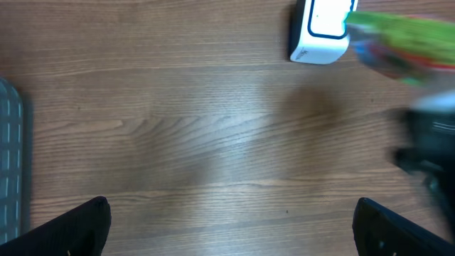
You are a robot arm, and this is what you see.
vertical offset, wrist-cam image, gripper line to the white barcode scanner
[1] 44 millimetres up
[2] 44 millimetres down
=> [1] 44 millimetres up
Should the TCP slide left or right to align with the white barcode scanner?
[1] left
[2] right
=> [2] right
how far forward along the approach axis is the white barcode scanner relative to the finger tips
[1] 477 millimetres
[2] 173 millimetres
[3] 340 millimetres
[4] 242 millimetres
=> [3] 340 millimetres
